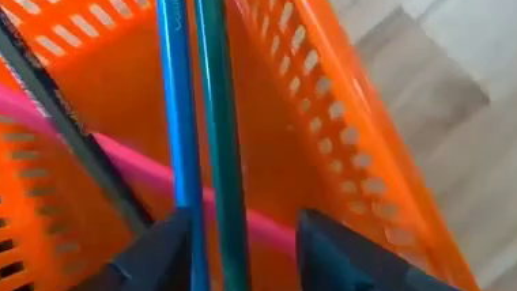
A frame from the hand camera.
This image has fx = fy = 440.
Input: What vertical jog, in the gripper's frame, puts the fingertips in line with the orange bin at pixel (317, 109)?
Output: Up: 2.4cm.
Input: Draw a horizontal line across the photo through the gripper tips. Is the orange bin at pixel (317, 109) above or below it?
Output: Above.
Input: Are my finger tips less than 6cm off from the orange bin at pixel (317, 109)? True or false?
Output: True.
